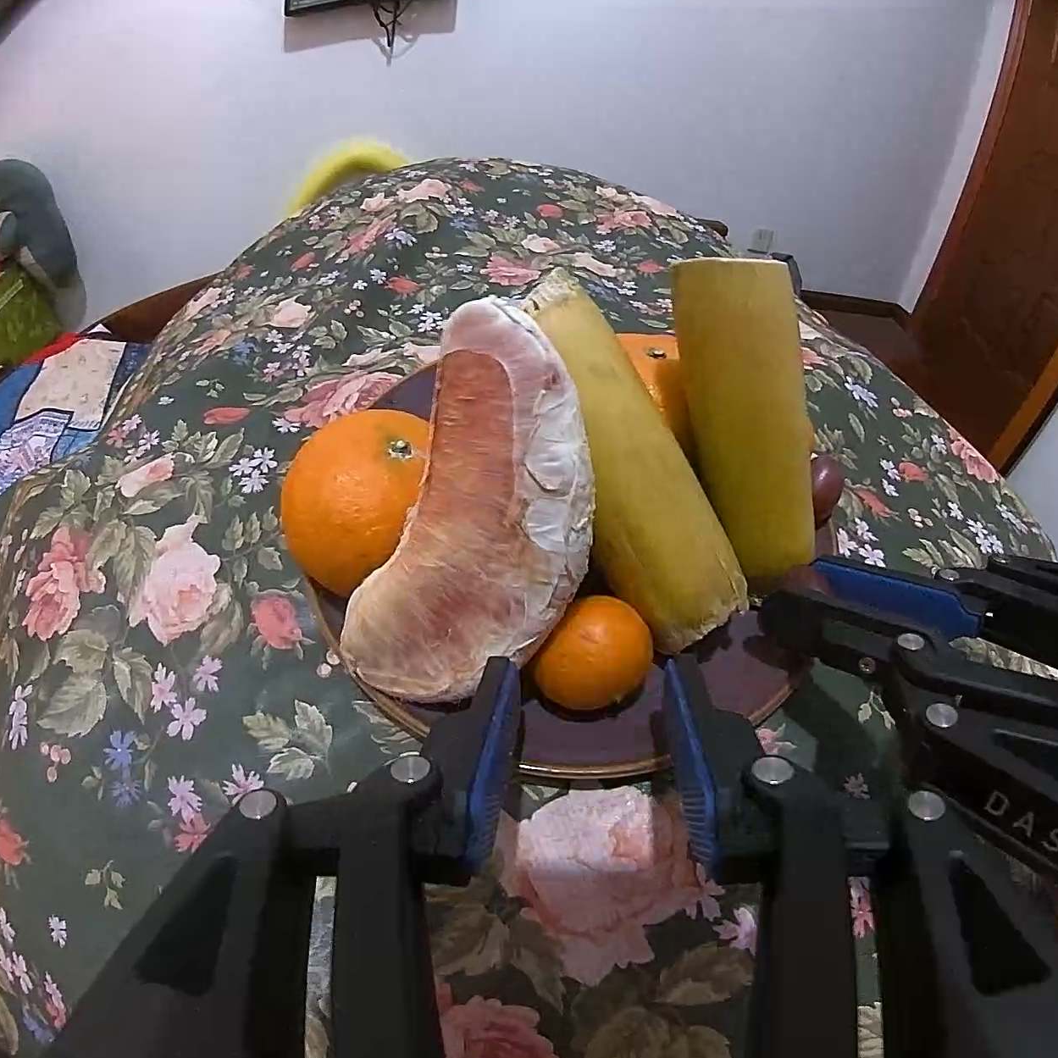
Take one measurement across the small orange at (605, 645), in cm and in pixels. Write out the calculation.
True size ≈ 3.3 cm
Edges: (561, 708), (633, 607)
Apparent size = √((633 - 561)² + (708 - 607)²) = 124 px
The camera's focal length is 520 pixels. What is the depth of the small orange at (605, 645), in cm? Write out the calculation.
Depth = focal length × true size / apparent size = 520 × 3.3 / 124 = 13.8 cm
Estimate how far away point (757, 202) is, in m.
1.372
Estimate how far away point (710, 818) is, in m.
0.070
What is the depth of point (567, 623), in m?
0.132
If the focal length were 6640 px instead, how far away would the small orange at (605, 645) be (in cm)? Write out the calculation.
Depth = focal length × true size / apparent size = 6640 × 3.3 / 124 = 176.7 cm
